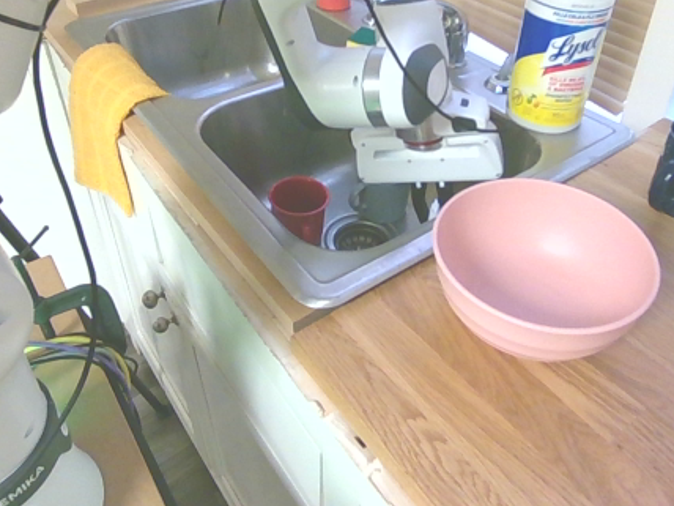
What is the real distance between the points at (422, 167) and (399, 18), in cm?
22.1
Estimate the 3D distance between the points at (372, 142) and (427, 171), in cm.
8.4
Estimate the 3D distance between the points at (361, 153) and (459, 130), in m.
0.146
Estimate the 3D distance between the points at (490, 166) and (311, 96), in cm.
26.3
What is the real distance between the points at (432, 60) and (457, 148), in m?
0.172
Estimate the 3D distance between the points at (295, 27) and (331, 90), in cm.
8.8
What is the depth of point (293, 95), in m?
0.714
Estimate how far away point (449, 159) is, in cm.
82.3
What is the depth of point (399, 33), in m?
0.696
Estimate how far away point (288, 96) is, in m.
0.717
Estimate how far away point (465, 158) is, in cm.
81.4
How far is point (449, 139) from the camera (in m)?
0.795
